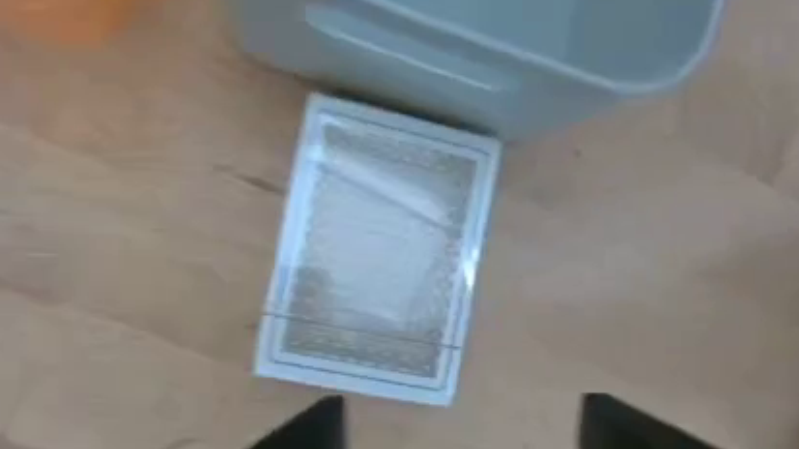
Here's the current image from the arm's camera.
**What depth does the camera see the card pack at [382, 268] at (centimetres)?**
about 23.0 cm

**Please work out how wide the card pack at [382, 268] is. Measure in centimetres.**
about 7.3 cm

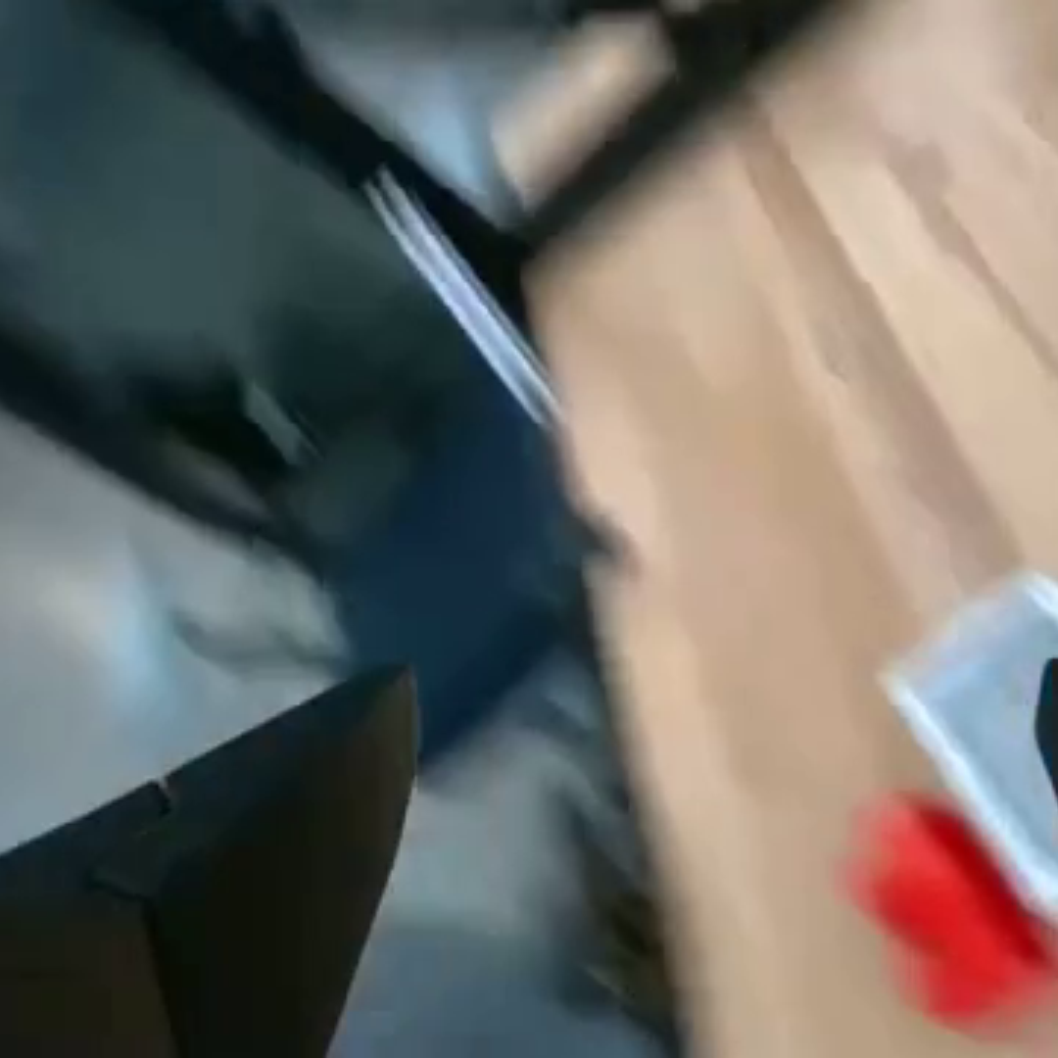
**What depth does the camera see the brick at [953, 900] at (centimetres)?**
about 27.9 cm

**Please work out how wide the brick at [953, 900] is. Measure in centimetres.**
about 3.9 cm

